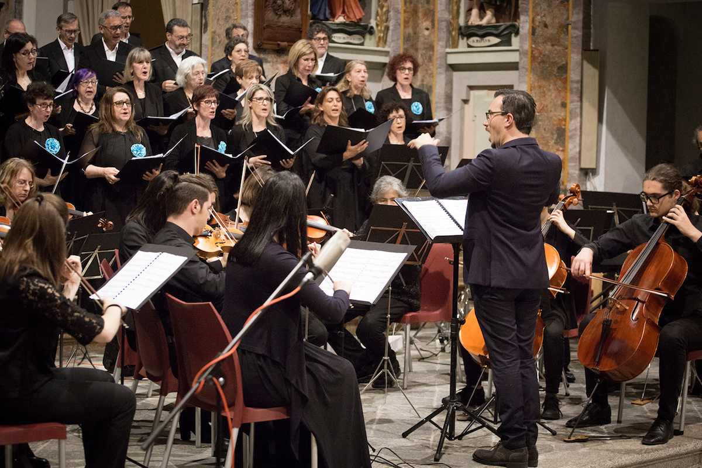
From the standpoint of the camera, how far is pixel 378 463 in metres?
6.66

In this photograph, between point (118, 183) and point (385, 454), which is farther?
point (118, 183)

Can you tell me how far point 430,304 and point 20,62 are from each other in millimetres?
3339

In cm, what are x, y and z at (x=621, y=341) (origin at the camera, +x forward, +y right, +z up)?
(741, 126, -50)

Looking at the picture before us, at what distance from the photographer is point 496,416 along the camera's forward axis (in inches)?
312

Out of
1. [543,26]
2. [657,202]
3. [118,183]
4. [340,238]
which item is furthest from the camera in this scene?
[543,26]

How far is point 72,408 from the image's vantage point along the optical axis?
195 inches

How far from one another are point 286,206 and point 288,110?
249 inches

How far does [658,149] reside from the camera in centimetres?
1841

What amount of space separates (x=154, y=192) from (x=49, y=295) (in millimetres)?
3028

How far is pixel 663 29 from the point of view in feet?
59.8

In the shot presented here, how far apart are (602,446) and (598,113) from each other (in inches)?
384

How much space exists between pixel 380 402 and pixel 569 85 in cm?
879

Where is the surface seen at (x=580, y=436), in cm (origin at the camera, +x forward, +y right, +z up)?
(756, 109, -96)

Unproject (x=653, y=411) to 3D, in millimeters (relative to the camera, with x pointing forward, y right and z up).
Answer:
(8789, 1668, -980)

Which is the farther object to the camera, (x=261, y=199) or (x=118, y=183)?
(x=118, y=183)

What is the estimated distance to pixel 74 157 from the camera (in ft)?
34.4

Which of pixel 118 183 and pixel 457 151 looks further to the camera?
pixel 457 151

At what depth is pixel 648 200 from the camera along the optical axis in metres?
8.02

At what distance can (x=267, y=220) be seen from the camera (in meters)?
5.54

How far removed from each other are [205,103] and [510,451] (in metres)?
4.70

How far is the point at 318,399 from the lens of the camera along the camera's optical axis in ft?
18.6

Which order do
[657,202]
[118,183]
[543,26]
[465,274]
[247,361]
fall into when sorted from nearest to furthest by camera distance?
1. [247,361]
2. [465,274]
3. [657,202]
4. [118,183]
5. [543,26]
